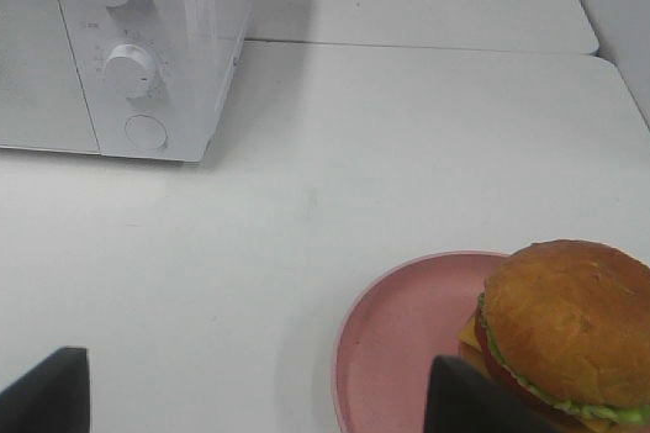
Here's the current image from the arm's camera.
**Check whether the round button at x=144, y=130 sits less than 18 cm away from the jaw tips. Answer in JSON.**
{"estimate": false}

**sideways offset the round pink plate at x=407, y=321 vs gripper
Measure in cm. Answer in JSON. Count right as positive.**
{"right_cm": 10.3}

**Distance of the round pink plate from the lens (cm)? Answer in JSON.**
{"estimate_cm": 42.0}

